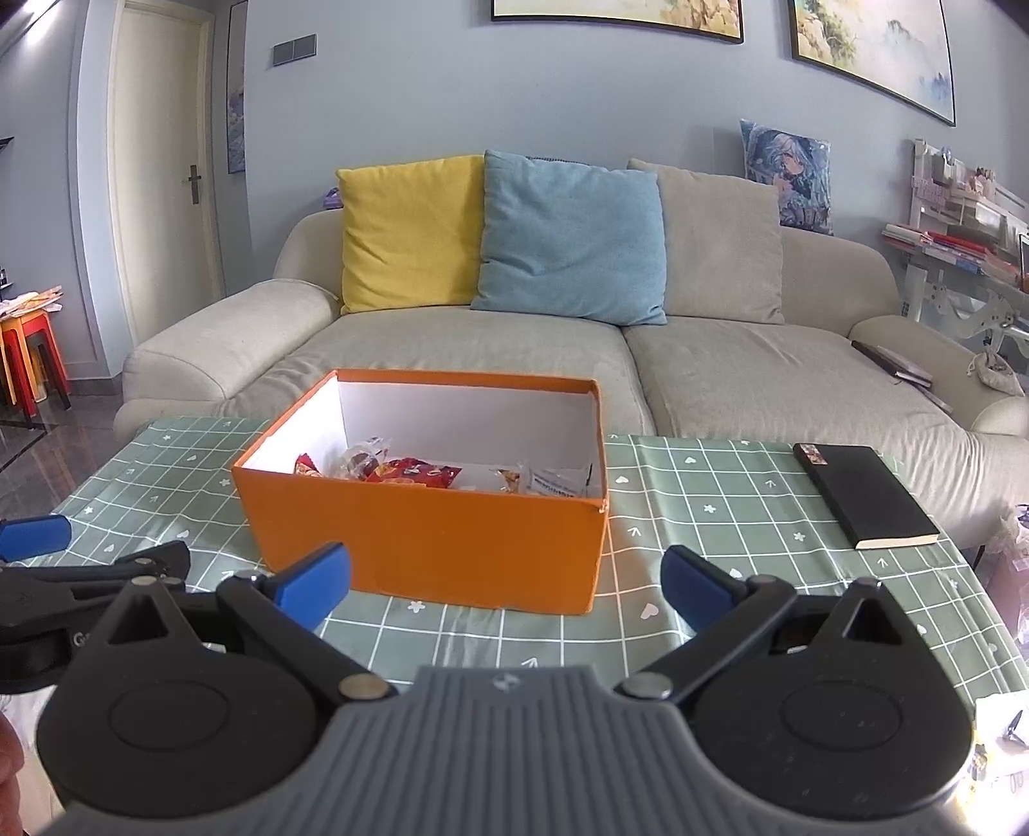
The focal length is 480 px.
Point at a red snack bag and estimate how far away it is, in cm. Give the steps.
Position in the image: (402, 471)
Endpoints: (376, 468), (457, 475)
Span in pixels = √((457 - 376)² + (475 - 468)²) = 81 px
Real span ≈ 8.3 cm
Depth = focal length · real span / span in pixels = 480 · 8.3 / 81 = 49.2 cm
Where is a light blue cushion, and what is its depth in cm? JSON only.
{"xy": [573, 239], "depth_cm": 100.0}
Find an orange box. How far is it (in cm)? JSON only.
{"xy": [458, 544], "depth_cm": 33.4}
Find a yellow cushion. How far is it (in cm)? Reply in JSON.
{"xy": [412, 218], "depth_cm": 107.5}
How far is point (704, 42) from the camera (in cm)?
100.4
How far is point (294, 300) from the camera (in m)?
1.088
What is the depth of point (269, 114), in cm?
121.4
